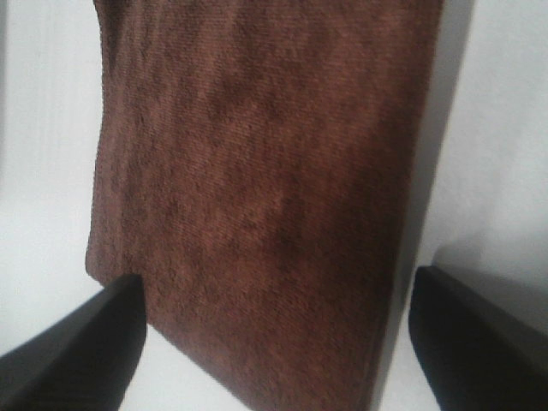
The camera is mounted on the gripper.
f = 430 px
Looking at this photo, is point column 203, row 352 or point column 370, row 130 farther from where the picture was taken?
point column 203, row 352

Let me check the distance from point column 155, row 195 to point column 405, row 43. In inches, please.
4.7

How far away from the viewer does point column 405, row 43 sit, in inches?
4.2

What distance separates point column 333, row 349 from the camera, in inches?
4.9

What's the distance to point column 312, row 134 from the camera position, in inches?
5.0

